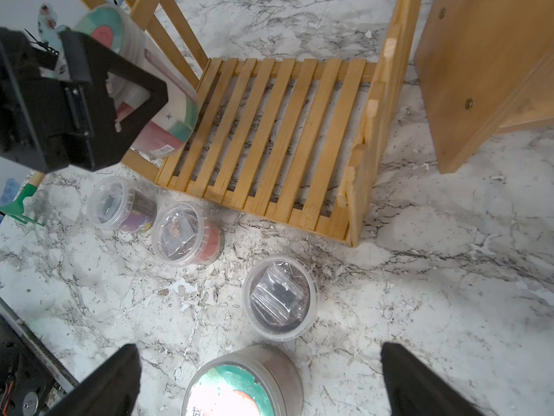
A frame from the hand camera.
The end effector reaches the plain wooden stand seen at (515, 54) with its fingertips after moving 16.0 centimeters to the right, 10.1 centimeters up and 12.0 centimeters forward.
